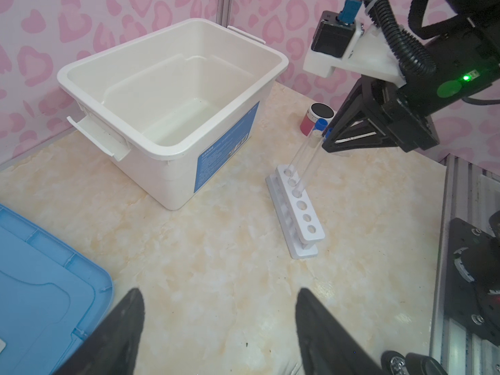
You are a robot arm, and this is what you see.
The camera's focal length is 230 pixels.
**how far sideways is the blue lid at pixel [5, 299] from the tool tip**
Maybe 275 millimeters left.

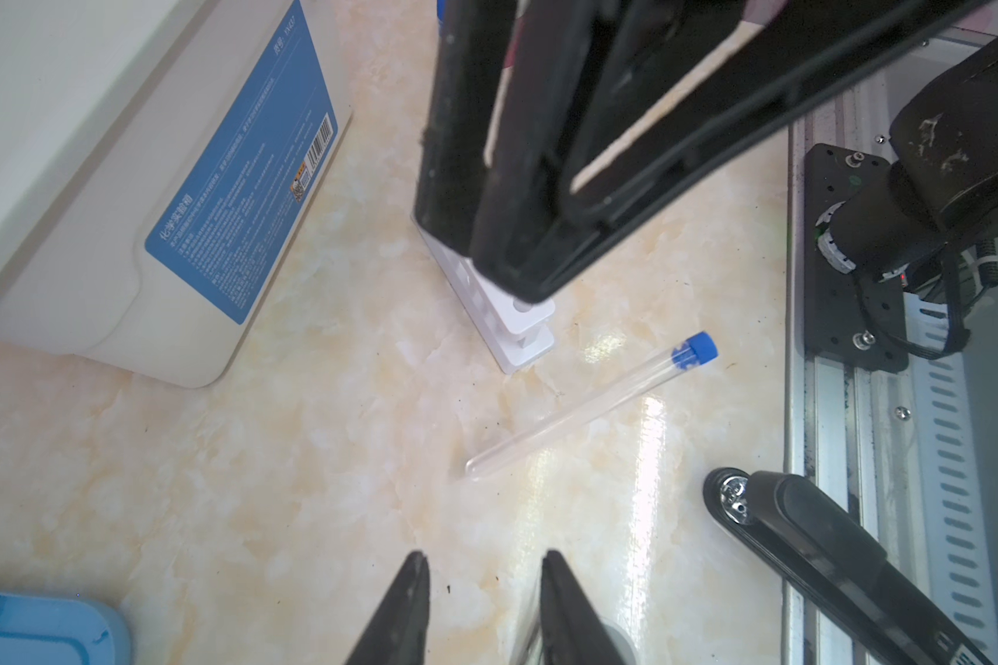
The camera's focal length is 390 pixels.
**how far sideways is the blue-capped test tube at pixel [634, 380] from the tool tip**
Maybe 118 millimeters right.

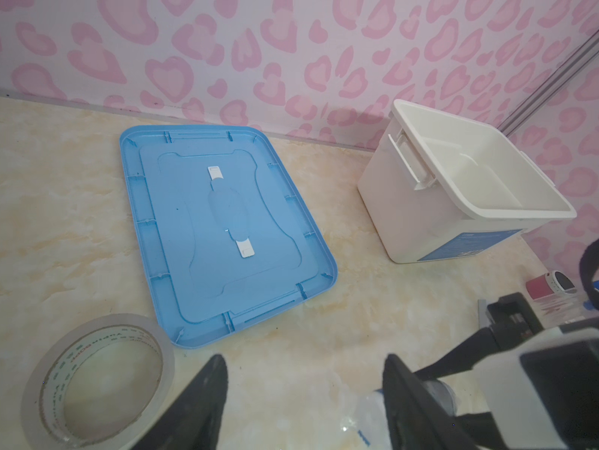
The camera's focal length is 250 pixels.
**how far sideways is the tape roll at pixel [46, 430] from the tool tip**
Maybe 180 millimeters left.

